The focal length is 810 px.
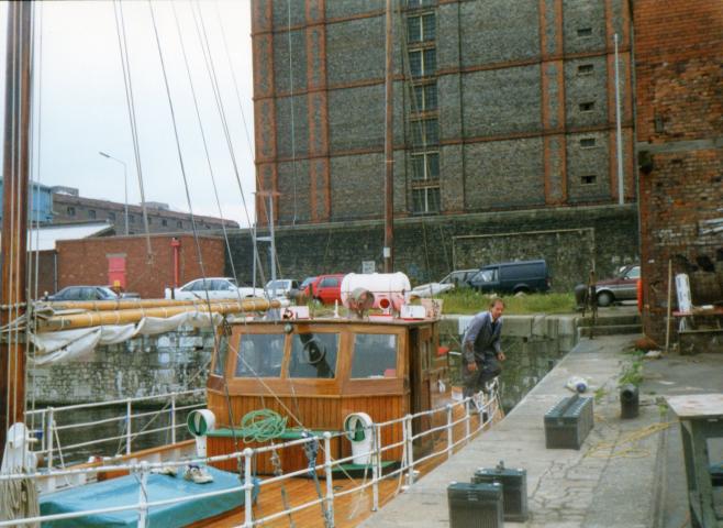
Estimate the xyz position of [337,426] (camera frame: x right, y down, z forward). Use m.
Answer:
(-0.26, 1.78, 8.91)

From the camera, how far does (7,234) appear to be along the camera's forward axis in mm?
6168

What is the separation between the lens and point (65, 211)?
59781mm

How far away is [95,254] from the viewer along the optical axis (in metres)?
37.8

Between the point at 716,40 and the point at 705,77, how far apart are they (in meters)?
0.72

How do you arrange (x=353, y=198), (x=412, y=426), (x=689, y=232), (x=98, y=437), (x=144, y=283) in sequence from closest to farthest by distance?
(x=412, y=426), (x=689, y=232), (x=98, y=437), (x=144, y=283), (x=353, y=198)

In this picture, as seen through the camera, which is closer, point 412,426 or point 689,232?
point 412,426

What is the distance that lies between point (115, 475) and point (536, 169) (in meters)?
35.5

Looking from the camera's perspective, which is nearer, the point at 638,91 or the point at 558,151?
the point at 638,91

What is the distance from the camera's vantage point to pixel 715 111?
15586 mm

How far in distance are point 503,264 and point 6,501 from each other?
26783 millimetres

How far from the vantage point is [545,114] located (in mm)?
41688

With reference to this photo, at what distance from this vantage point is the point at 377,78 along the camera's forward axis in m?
44.4

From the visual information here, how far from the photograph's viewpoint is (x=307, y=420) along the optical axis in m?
9.00

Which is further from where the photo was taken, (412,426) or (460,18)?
(460,18)

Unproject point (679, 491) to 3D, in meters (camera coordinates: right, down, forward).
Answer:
(2.79, 1.99, 7.12)

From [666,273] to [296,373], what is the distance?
991 cm

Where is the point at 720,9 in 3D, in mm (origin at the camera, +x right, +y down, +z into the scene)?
(6877, -4876, 15570)

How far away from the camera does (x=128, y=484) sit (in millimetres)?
7004

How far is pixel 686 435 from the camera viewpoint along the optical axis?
5805 mm

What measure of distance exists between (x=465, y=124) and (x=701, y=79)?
27.5 meters

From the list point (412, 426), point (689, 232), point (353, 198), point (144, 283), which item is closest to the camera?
point (412, 426)

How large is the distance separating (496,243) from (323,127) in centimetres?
1338
